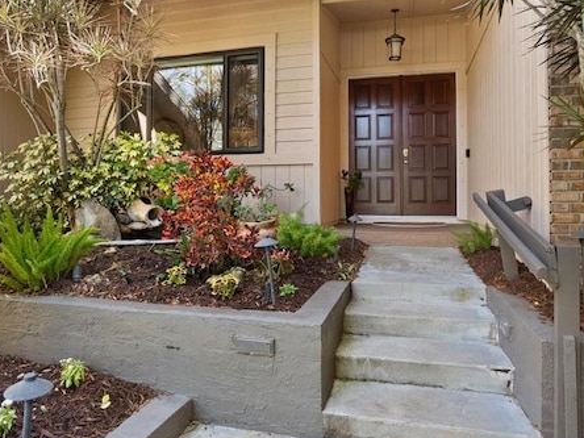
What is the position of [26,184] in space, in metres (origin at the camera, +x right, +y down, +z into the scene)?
(-2.45, -0.32, 3.98)

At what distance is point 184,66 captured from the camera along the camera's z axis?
19.5 ft

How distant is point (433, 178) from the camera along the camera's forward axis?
6274mm

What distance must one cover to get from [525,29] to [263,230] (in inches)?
100

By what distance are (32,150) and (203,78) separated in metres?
2.51

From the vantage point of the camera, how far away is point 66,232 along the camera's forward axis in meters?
4.22

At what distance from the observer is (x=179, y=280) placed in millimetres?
2852

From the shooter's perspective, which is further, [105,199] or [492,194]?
[105,199]

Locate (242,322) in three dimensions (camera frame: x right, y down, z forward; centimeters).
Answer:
(-26, 56, 231)

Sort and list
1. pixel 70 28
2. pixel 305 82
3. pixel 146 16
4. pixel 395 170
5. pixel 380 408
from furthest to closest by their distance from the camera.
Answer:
pixel 395 170
pixel 305 82
pixel 146 16
pixel 70 28
pixel 380 408

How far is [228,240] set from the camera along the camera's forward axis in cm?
283

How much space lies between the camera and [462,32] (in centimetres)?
592

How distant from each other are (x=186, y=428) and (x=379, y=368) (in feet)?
3.61

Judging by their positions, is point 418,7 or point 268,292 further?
point 418,7

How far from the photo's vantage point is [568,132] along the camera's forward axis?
2574 millimetres

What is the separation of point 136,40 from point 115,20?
472mm

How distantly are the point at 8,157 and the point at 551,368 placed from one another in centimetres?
482

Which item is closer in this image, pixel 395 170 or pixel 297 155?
pixel 297 155

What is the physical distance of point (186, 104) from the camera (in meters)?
5.98

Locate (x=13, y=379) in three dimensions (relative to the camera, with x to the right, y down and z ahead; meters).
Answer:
(-1.55, 0.89, 2.44)

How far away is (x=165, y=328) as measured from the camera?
243 centimetres

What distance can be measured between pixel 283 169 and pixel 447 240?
2.19 meters

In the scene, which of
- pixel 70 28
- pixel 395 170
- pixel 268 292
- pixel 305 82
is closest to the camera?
pixel 268 292
